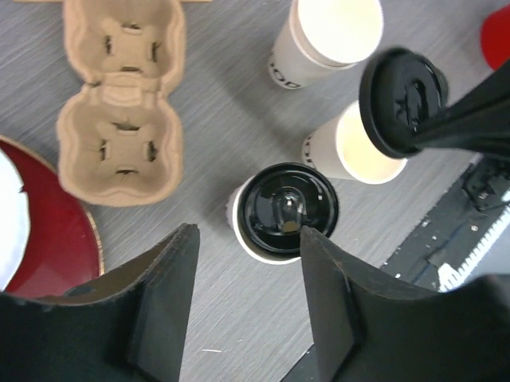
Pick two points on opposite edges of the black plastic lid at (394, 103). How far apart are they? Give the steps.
Real span ≈ 8.1 cm
Edge pixels: (373, 143), (422, 56)
Apparent span = √((422 − 373)² + (143 − 56)²) = 100 px
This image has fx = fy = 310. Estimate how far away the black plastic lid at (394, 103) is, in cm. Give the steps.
Distance = focal length × real span ÷ apparent span = 310 × 8.1 ÷ 100 = 25.1 cm
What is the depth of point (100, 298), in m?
0.065
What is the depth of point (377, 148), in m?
0.244
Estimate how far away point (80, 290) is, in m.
0.074
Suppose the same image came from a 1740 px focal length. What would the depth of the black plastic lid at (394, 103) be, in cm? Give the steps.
Distance = focal length × real span ÷ apparent span = 1740 × 8.1 ÷ 100 = 140.9 cm
